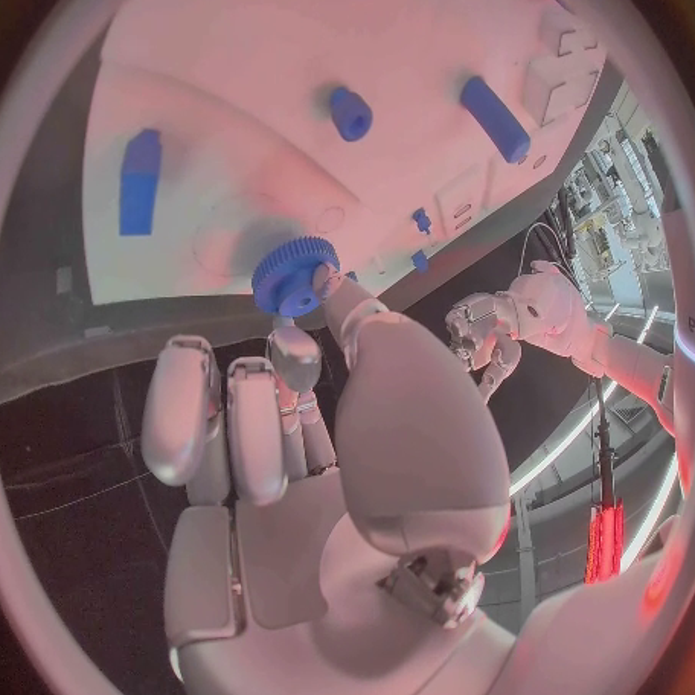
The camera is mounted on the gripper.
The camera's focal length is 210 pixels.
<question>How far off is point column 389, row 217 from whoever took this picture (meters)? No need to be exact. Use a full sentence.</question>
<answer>The estimated depth of point column 389, row 217 from the camera is 0.17 meters.</answer>
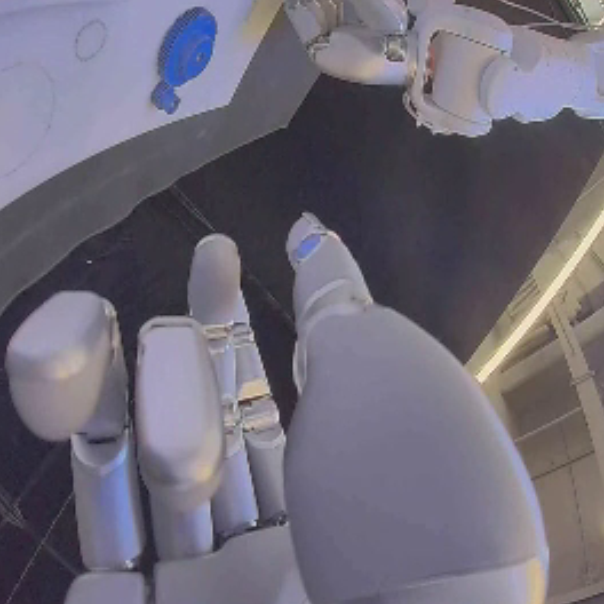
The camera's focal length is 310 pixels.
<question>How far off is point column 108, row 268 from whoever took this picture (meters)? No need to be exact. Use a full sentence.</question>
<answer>The estimated depth of point column 108, row 268 from the camera is 0.79 meters.</answer>
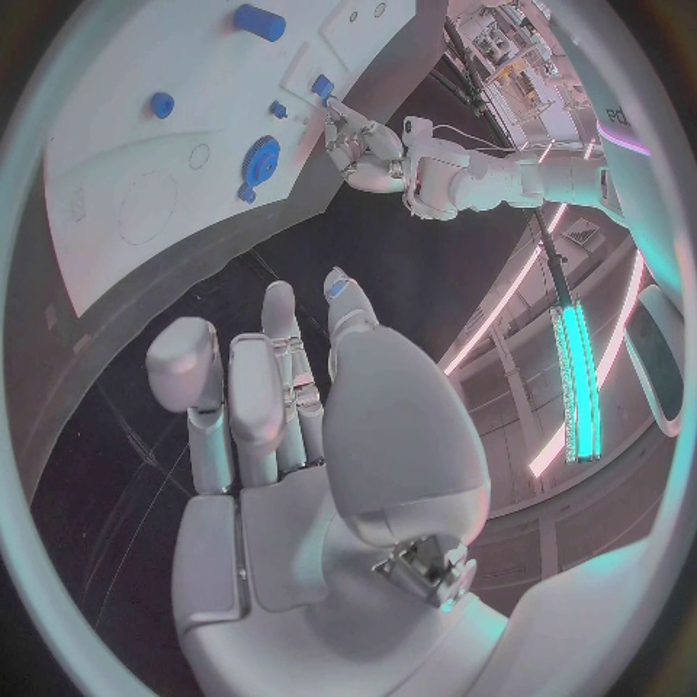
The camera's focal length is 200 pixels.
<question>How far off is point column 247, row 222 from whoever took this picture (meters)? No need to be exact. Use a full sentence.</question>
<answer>The estimated depth of point column 247, row 222 from the camera is 0.32 meters.</answer>
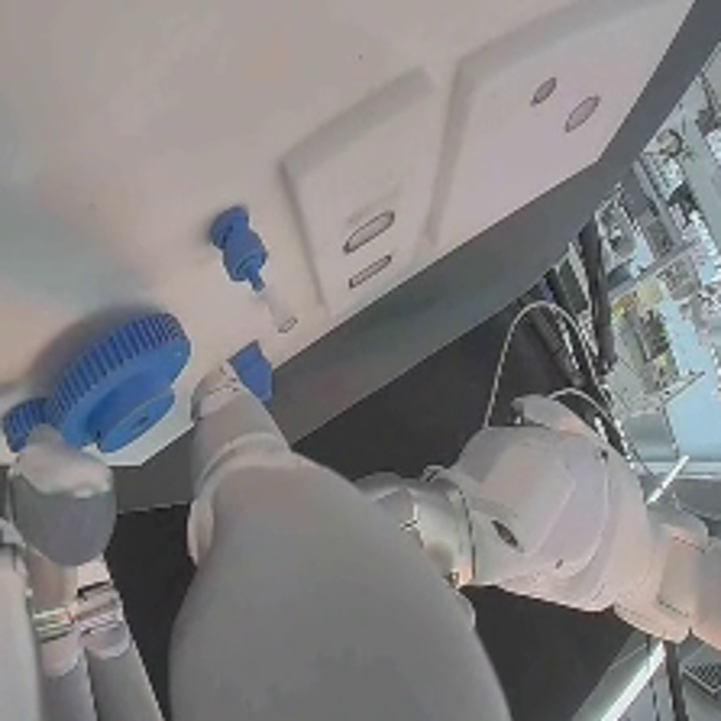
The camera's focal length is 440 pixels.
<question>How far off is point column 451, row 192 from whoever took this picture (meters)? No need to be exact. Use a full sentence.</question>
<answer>The estimated depth of point column 451, row 192 from the camera is 0.20 meters.</answer>
